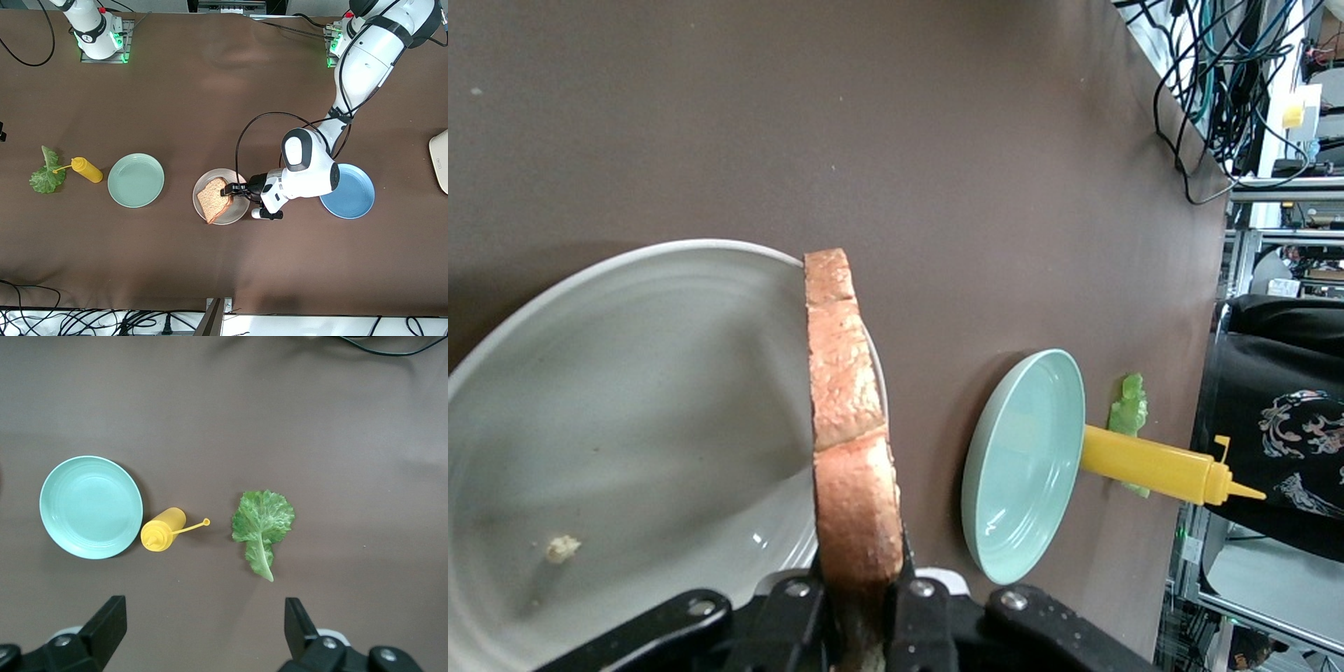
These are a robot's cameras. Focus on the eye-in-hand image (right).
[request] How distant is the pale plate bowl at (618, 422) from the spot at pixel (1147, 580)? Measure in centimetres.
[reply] 114.1
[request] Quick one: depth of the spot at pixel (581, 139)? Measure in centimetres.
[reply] 18.1
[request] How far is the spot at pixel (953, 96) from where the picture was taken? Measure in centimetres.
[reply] 33.7
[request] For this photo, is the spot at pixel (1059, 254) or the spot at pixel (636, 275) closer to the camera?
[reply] spot at pixel (636, 275)
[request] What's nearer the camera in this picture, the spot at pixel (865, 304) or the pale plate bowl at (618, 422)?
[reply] pale plate bowl at (618, 422)
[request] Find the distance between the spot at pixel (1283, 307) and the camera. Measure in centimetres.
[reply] 120.2
